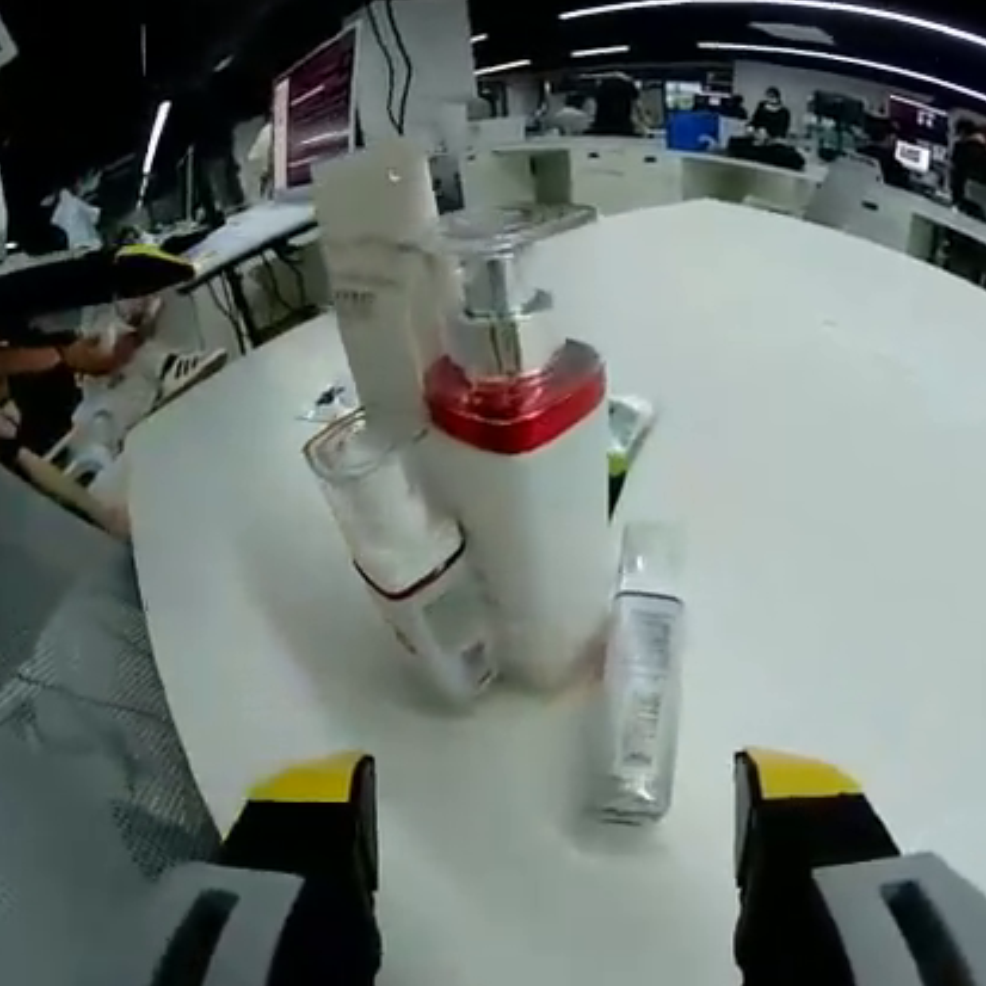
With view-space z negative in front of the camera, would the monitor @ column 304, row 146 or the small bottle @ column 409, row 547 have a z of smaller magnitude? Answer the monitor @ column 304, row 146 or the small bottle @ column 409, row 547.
The small bottle
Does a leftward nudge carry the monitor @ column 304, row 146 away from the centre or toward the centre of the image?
Away from the centre
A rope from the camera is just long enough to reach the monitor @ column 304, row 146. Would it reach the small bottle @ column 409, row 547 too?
Yes
